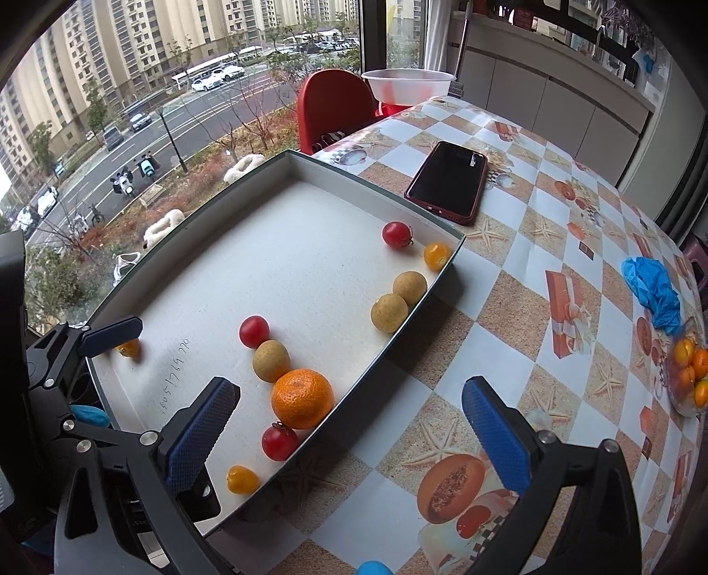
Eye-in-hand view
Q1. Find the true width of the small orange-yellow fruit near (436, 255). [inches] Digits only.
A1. 0.9

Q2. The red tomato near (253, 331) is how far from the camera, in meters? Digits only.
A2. 0.177

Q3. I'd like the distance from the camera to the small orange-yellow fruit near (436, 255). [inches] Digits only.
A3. 8.2

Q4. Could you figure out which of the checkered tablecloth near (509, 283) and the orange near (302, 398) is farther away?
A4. checkered tablecloth

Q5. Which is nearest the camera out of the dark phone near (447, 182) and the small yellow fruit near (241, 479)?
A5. small yellow fruit

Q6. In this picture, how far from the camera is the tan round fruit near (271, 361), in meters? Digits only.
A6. 0.162

